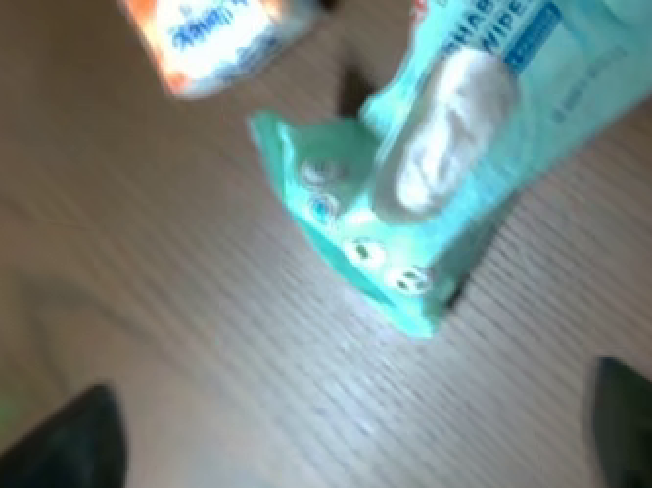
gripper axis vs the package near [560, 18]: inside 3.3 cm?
nope
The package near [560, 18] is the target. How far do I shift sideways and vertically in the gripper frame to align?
Shift 1.9 in to the right and 1.9 in up.
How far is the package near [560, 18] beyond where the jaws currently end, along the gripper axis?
Roughly 2.8 in ahead of the tips.
